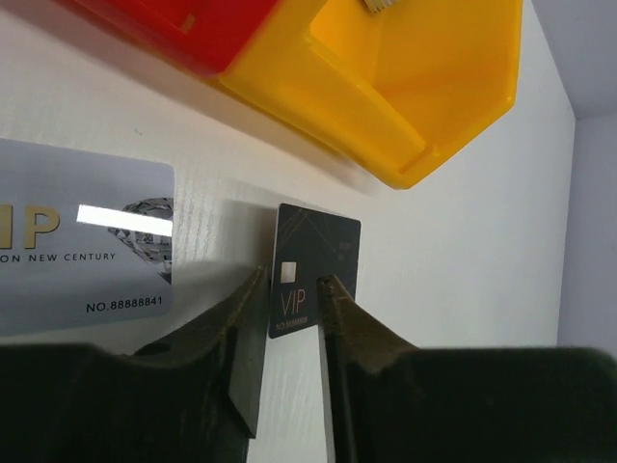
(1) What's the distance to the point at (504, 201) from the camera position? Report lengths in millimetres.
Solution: 418
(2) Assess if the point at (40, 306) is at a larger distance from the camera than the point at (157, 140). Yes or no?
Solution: no
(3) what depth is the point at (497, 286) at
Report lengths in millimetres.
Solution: 413
